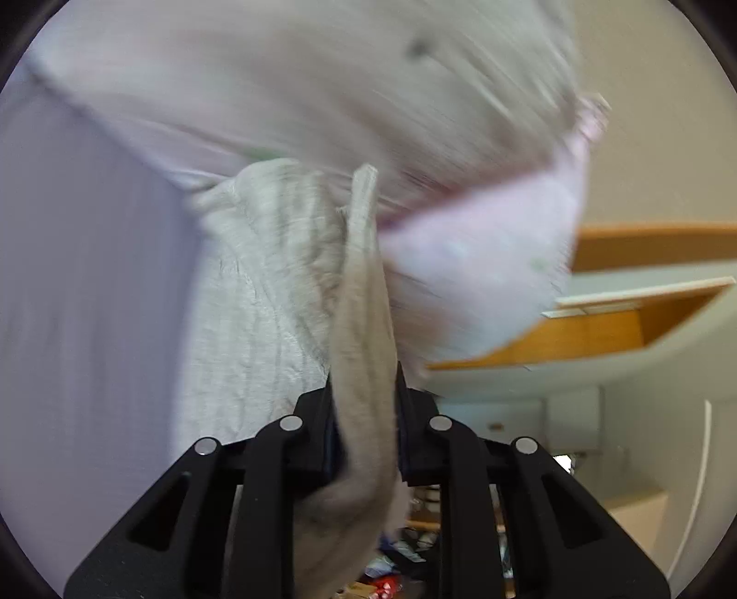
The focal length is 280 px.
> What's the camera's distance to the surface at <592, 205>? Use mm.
Around 341 millimetres.
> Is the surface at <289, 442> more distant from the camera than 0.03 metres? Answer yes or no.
Yes.
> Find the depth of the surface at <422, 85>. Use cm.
Around 12.2 centimetres.
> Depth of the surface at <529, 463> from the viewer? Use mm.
Around 54 millimetres.
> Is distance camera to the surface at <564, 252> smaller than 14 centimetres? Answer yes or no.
No.
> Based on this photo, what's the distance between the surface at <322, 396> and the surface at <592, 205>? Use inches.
Around 19.8 inches.
